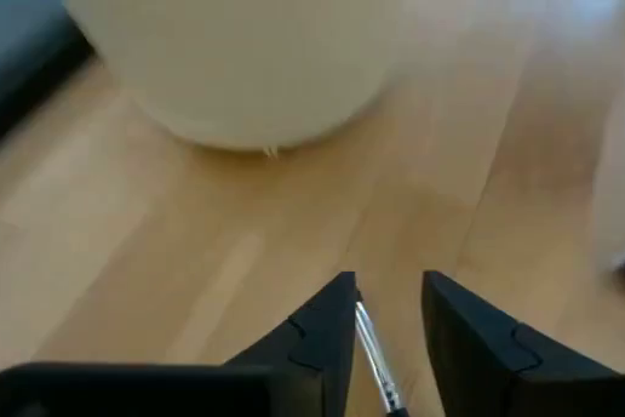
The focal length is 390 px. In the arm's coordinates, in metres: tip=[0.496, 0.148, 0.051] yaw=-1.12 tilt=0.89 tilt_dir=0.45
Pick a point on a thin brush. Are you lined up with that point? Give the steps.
Thin brush: at (377, 361)
Where the gripper would land if lowered straight down: (371, 335)
Offset right in the image ≈ 0.001 m
Offset up in the image ≈ -0.009 m
Image right, in the arm's axes = (cos(yaw), sin(yaw)) = (cos(-1.12), sin(-1.12)) = (0.436, -0.900)
Image up, in the arm's axes = (-sin(yaw), cos(yaw)) = (0.900, 0.436)
Move = offset right * image right + offset up * image up = 0.001 * (0.436, -0.900) + (-0.009) * (0.900, 0.436) = (-0.008, -0.005) m
Target = tip + move = (0.496, 0.148) + (-0.008, -0.005) = (0.488, 0.143) m
Distance to move = sqrt((-0.008)^2 + (-0.005)^2) = 0.009 m
Lined up (within 0.02 m)? 0.009 < 0.02, so yes
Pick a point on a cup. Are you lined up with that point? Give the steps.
Cup: at (256, 73)
Where the gripper would land if lowered straight down: (371, 335)
Offset right in the image ≈ -0.044 m
Offset up in the image ≈ 0.084 m
Image right, in the arm's axes = (cos(yaw), sin(yaw)) = (cos(-1.12), sin(-1.12)) = (0.436, -0.900)
Image up, in the arm's axes = (-sin(yaw), cos(yaw)) = (0.900, 0.436)
Move = offset right * image right + offset up * image up = -0.044 * (0.436, -0.900) + 0.084 * (0.900, 0.436) = (0.056, 0.076) m
Target = tip + move = (0.496, 0.148) + (0.056, 0.076) = (0.552, 0.224) m
Distance to move = sqrt(0.056^2 + 0.076^2) = 0.094 m
Lined up (within 0.02 m)? 0.094 >= 0.02, so no
